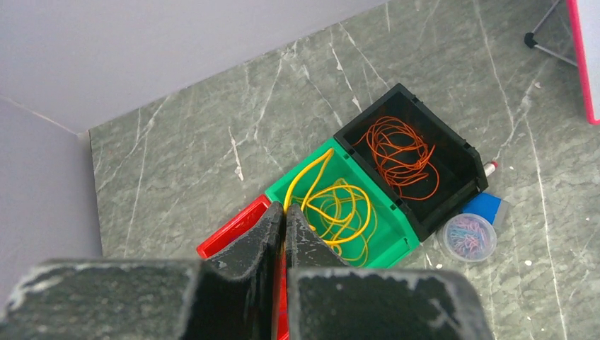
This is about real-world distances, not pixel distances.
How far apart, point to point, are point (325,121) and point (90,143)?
~468 millimeters.
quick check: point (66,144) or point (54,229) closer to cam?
Point (54,229).
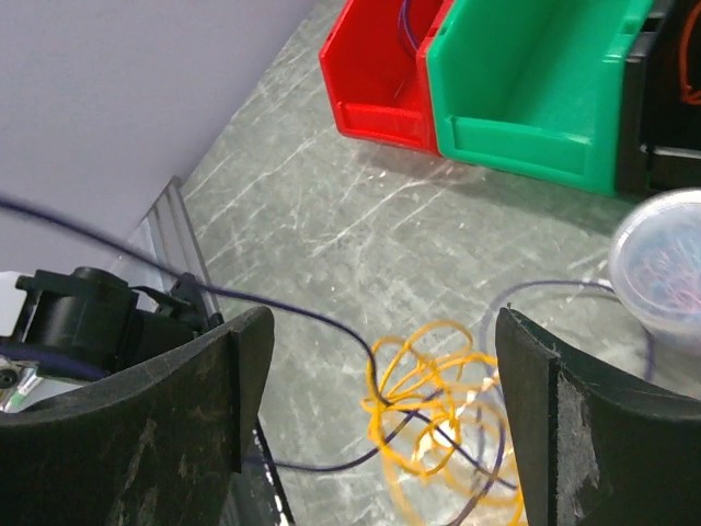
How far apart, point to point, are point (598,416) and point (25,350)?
~397 millimeters.
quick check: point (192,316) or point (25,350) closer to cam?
Point (25,350).
